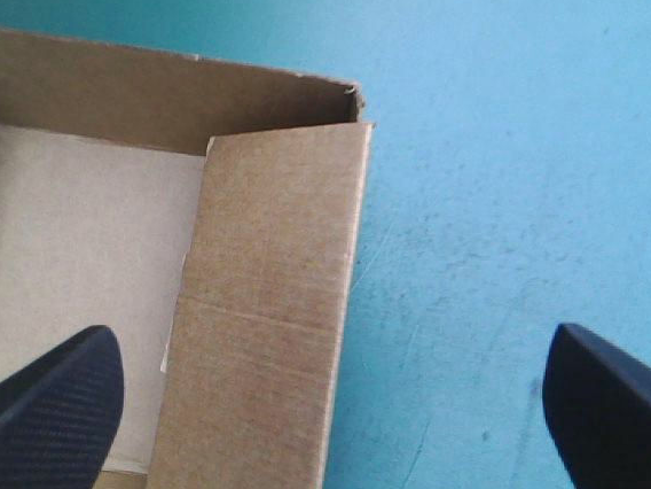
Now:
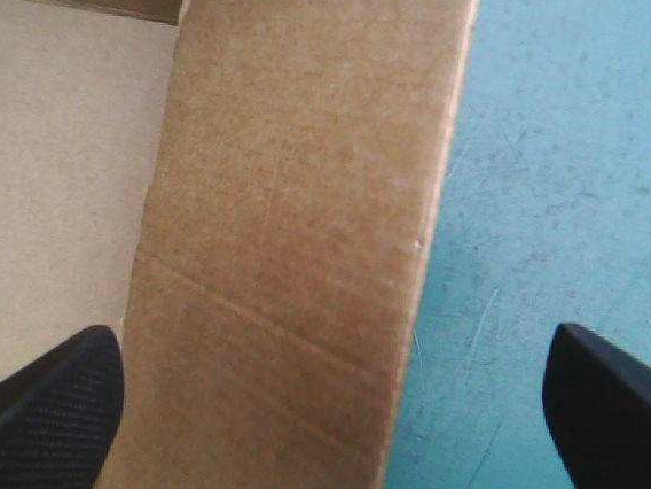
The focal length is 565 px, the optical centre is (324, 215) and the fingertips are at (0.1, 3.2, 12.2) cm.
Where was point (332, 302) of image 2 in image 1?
[302, 296]
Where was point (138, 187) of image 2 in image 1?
[166, 264]
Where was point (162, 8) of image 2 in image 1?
[184, 145]
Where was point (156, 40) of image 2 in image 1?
[179, 165]
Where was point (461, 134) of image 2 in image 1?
[386, 218]
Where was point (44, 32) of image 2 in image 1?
[100, 163]
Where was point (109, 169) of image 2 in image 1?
[144, 254]
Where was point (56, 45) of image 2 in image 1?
[109, 171]
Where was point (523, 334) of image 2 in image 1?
[438, 356]
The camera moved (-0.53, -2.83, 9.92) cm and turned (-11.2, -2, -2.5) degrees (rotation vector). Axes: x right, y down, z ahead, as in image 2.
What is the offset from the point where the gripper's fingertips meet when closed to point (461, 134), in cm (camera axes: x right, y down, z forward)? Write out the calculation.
Same point in image 1: (386, 218)
Lens distortion: small
Corrected for the turn = (386, 218) rotated by (11.2, 2, 2.5) degrees = (410, 109)
Disparity in x = 410 − 461 = -51 px
Pixels from centre = 410 − 324 = 86 px
Depth = (focal length × move right − pixels from centre × move ahead) ÷ disparity = (565 × (-0.53) − 86 × 9.92) ÷ (-51) = (-299.45 − 853.12) ÷ (-51) = -1152.57 ÷ (-51) = 22.6 cm
Right of the camera = (x − centre x) × depth ÷ focal length = (461 − 324) × 22.6 ÷ 565 = 5.5 cm
Down from the camera = (y − centre y) × depth ÷ focal length = (134 − 215) × 22.6 ÷ 565 = -3.2 cm
From the fingertips = (right, down, depth) − fingertips = (5.5, -3.2, 22.6) − (0.1, 3.2, 12.2) = (5.4, -6.4, 10.4) cm
Between the fingers? no
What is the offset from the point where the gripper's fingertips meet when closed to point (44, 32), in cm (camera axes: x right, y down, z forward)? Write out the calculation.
Same point in image 1: (100, 163)
Lens distortion: small
Corrected for the turn = (100, 163) rotated by (11.2, 2, 2.5) degrees = (119, 40)
Disparity in x = 119 − 44 = 75 px
Pixels from centre = 119 − 324 = -205 px
Depth = (focal length × move right − pixels from centre × move ahead) ÷ disparity = (565 × (-0.53) − (-205) × 9.92) ÷ 75 = (-299.45 − (-2033.6)) ÷ 75 = 1734.15 ÷ 75 = 23.1 cm
Right of the camera ≈ -11.3 cm
Down from the camera ≈ -7.4 cm
From the fingertips = (right, down, depth) − fingertips = (-11.3, -7.4, 23.1) − (0.1, 3.2, 12.2) = (-11.4, -10.6, 10.9) cm
Between the fingers? no
